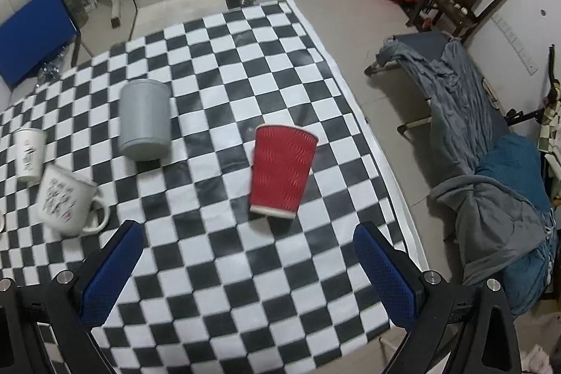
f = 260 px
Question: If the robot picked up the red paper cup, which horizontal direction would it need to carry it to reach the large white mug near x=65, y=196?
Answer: left

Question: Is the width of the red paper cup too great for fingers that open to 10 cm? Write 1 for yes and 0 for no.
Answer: 0

